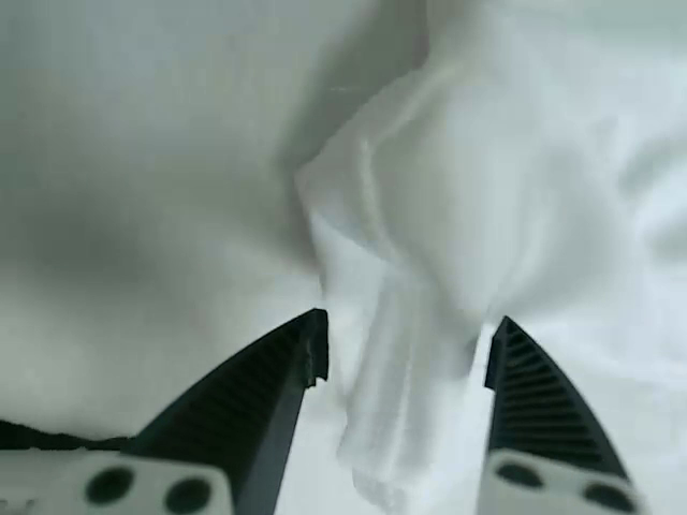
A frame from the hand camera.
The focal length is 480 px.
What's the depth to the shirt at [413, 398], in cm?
Its depth is about 14.4 centimetres.
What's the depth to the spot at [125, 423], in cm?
Its depth is about 15.6 centimetres.
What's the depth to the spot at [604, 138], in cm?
Its depth is about 12.8 centimetres.
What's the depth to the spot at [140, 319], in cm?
Its depth is about 14.3 centimetres.
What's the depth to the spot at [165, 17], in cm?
Its depth is about 11.3 centimetres.
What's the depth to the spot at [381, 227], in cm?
Its depth is about 12.8 centimetres.
